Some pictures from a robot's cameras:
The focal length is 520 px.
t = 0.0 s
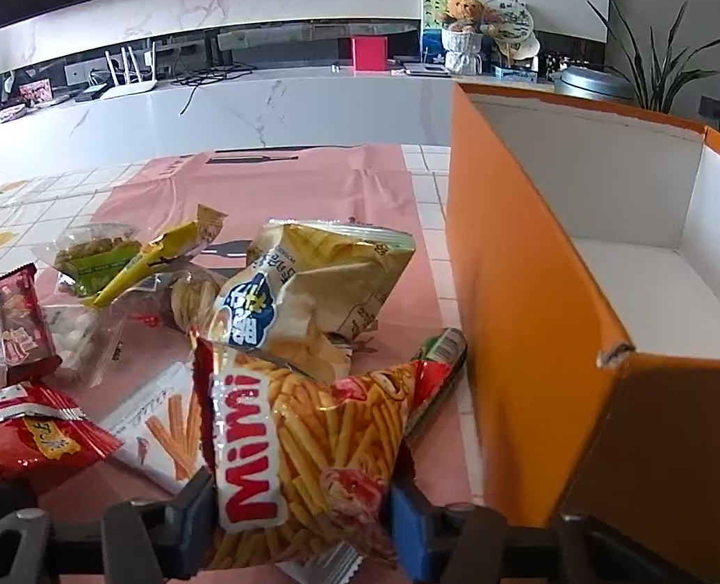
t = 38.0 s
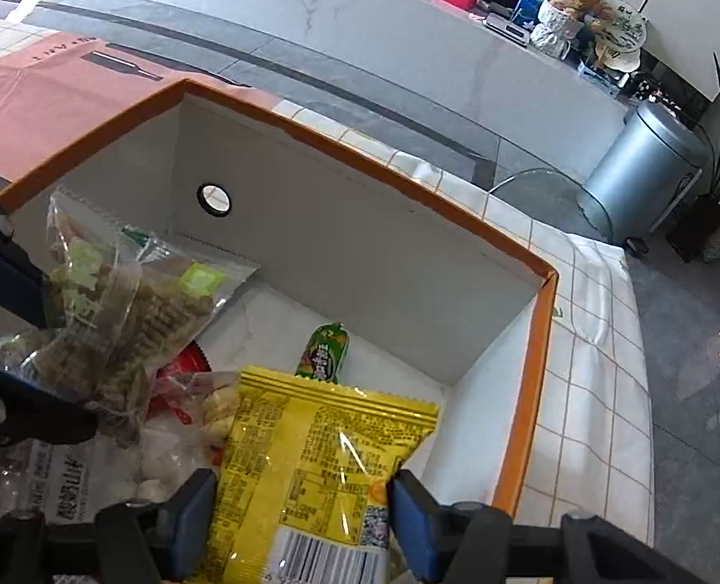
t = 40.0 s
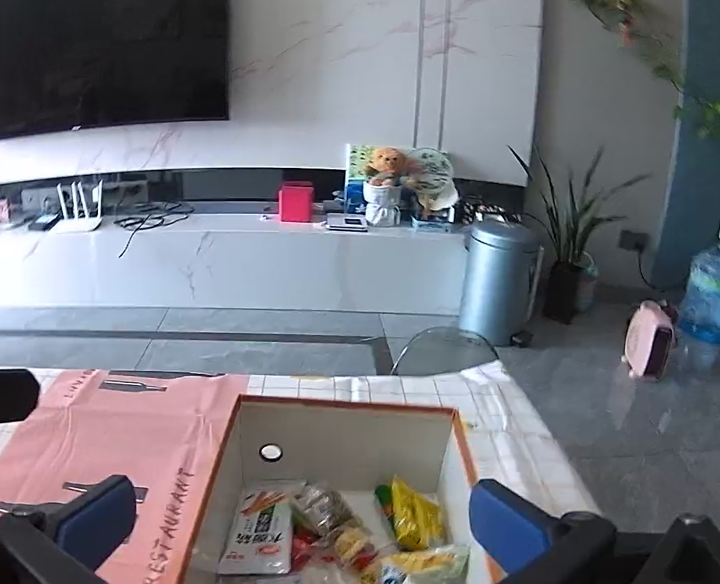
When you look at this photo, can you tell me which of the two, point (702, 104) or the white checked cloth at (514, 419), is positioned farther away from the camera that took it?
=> Point (702, 104)
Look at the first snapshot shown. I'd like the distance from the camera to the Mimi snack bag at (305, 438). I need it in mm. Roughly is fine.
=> 121 mm
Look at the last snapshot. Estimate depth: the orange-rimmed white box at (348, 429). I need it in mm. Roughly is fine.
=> 496 mm
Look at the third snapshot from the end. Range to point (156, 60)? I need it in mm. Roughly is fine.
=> 1751 mm
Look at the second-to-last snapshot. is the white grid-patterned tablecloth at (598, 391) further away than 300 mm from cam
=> Yes
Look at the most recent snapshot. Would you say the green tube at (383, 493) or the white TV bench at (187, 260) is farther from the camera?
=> The white TV bench
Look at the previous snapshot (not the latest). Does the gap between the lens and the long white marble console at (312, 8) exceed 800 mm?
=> Yes
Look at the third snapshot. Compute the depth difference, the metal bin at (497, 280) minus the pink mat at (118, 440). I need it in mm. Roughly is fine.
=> 1194 mm
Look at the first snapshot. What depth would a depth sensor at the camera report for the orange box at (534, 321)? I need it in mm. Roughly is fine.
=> 161 mm
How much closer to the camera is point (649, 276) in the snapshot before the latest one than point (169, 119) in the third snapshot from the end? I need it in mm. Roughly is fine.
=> 256 mm
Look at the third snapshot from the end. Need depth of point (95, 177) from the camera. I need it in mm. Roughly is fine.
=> 594 mm
